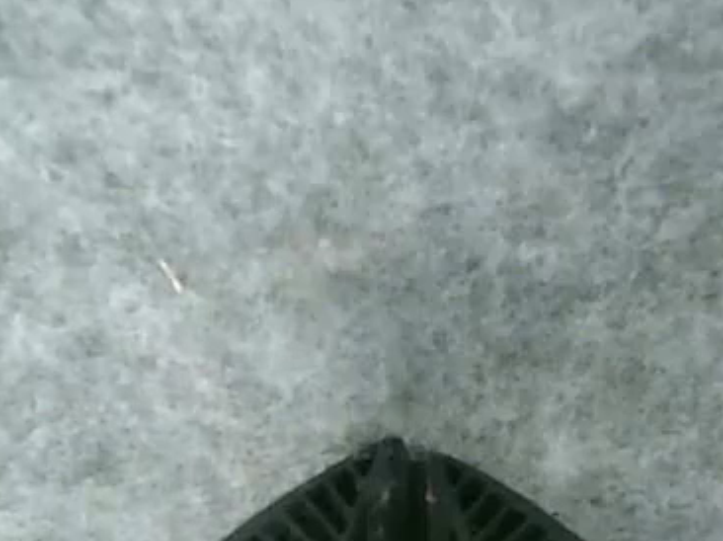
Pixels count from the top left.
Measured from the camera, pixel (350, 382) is 4.6 inches away.
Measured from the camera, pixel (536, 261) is 4.3 inches away.
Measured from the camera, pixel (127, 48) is 4.4 inches away.
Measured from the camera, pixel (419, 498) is 4.6 inches away.
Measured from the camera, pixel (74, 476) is 4.9 inches away.
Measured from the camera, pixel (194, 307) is 4.6 inches away.
